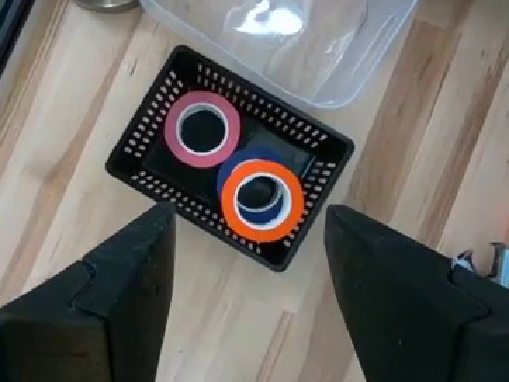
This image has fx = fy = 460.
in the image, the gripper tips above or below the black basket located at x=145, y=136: below
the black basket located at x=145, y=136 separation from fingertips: 10.4 inches
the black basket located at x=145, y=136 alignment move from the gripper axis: 2.5 inches to the left, 2.2 inches down
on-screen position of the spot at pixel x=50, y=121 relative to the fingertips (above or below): above
